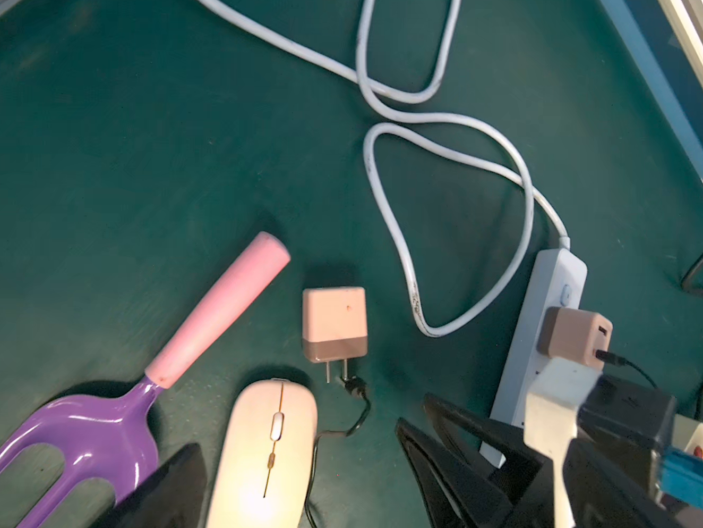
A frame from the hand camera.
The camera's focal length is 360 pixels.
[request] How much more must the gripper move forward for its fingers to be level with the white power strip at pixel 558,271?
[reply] 21.3 centimeters
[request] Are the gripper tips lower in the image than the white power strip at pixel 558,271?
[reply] Yes
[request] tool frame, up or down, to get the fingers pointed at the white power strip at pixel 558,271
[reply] Down
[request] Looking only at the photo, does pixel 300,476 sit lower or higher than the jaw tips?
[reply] Lower
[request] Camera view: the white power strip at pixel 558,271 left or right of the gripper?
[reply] Right
